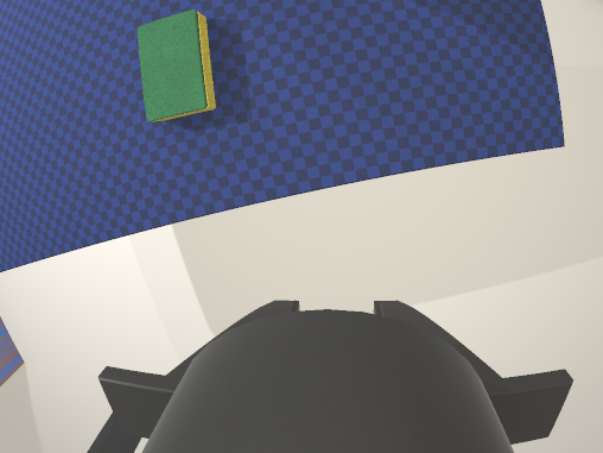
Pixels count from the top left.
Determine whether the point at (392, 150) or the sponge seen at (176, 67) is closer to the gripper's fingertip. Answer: That's the point at (392, 150).
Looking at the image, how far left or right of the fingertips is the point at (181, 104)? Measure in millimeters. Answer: Roughly 149 mm to the left for the point at (181, 104).
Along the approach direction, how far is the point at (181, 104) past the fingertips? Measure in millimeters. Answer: Approx. 201 mm.
